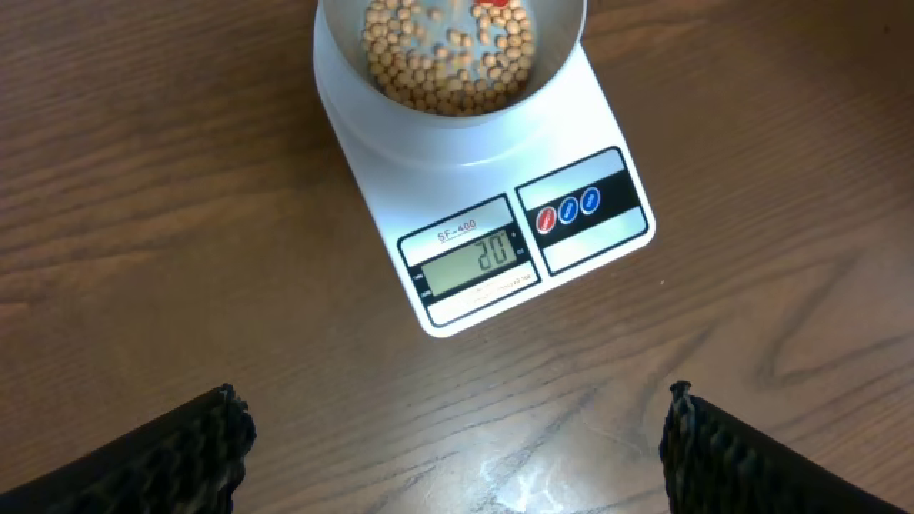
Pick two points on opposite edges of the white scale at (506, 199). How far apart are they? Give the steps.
True span ≈ 15.1 cm
Edge pixels: (359, 183), (595, 79)
Apparent span = sqrt((595 - 359)^2 + (183 - 79)^2) = 258 px
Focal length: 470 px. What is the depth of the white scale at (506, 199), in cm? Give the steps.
Depth = focal length * true span / apparent span = 470 * 15.1 / 258 = 27.5 cm
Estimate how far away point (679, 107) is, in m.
0.30
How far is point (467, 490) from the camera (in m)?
0.27
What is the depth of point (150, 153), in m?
0.27
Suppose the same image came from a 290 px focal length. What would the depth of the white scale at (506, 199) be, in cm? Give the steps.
Depth = focal length * true span / apparent span = 290 * 15.1 / 258 = 17.0 cm
